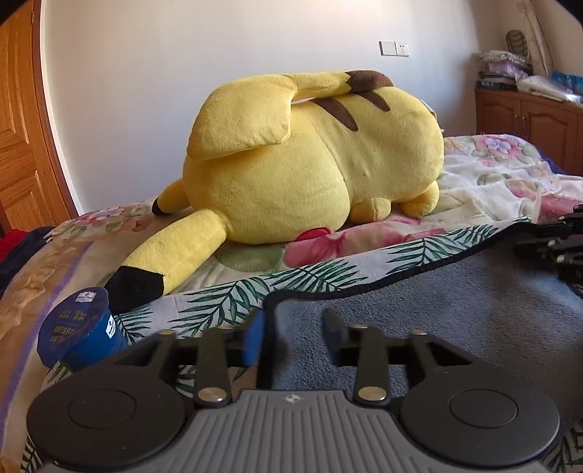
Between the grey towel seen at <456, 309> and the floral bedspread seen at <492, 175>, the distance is 48.5 cm.
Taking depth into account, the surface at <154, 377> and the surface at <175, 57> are 142.4 cm apart.
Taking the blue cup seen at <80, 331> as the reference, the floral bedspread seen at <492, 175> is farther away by 34.2 cm.
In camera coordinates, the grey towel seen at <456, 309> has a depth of 17.2 cm.
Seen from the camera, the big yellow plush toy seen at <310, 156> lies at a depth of 30.5 cm.
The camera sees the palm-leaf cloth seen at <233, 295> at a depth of 23.9 cm.
